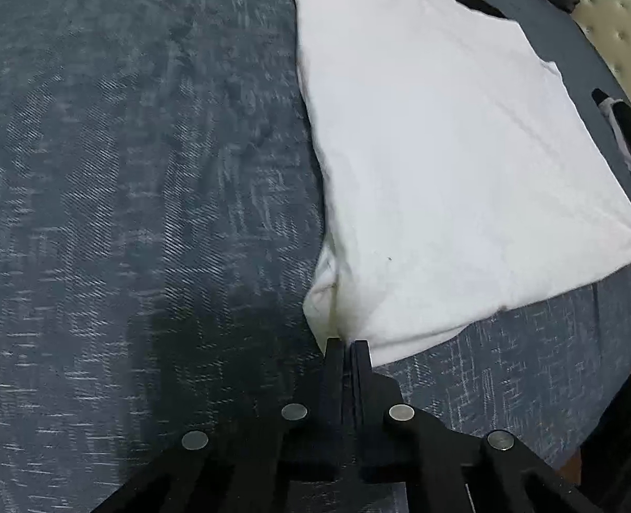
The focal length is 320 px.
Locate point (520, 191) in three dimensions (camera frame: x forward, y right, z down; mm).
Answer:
(218, 163, -54)

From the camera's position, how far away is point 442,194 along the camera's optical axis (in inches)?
7.49

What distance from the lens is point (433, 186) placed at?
0.189 meters

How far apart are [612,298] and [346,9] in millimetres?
402

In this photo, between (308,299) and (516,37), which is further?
(516,37)

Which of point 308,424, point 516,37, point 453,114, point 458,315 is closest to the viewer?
point 308,424

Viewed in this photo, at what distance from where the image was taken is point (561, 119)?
0.926ft

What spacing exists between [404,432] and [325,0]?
0.887 ft

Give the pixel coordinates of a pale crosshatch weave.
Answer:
[83, 219]

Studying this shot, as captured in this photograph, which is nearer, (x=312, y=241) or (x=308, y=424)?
(x=308, y=424)

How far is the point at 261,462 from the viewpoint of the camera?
6.2 centimetres

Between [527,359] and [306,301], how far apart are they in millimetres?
165

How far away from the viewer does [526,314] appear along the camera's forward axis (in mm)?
191

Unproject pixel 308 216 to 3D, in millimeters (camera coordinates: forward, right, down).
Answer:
(152, -3, -19)

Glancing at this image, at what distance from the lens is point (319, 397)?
3.44 inches

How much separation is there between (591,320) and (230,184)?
1.077 ft

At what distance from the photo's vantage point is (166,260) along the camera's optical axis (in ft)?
0.408

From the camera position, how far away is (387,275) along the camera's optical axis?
0.530 ft

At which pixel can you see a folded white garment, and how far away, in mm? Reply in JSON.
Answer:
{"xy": [438, 157], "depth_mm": 196}
